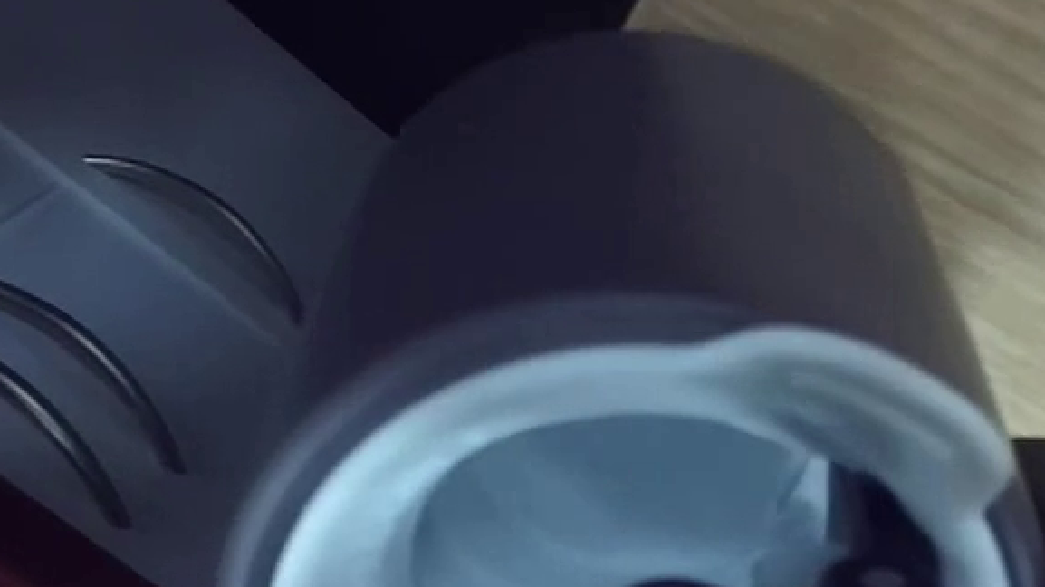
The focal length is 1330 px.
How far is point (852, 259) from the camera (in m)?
0.144
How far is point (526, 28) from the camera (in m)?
1.022
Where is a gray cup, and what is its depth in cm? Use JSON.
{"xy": [642, 330], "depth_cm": 12.8}
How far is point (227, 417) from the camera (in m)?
0.686
